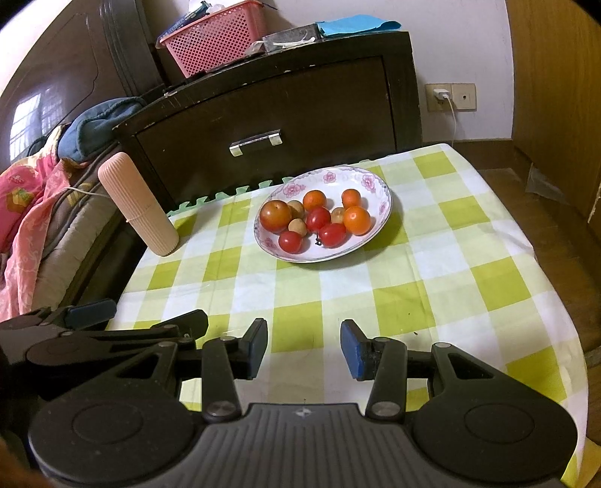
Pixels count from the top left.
Operator: distance from the spot at pixel (502, 209) to the spot at pixel (230, 80) (mm)? Roughly is fine. Spell it out.
Robot: Four hundred thirty-six millimetres.
Operator: Say the depth of the spot at pixel (207, 143). Report lengths in mm. Roughly is fine. Spell it out.
Robot: Four hundred forty-seven millimetres.
Operator: which one is more distant the spot at pixel (170, 432) or the spot at pixel (502, 209)
Robot: The spot at pixel (502, 209).
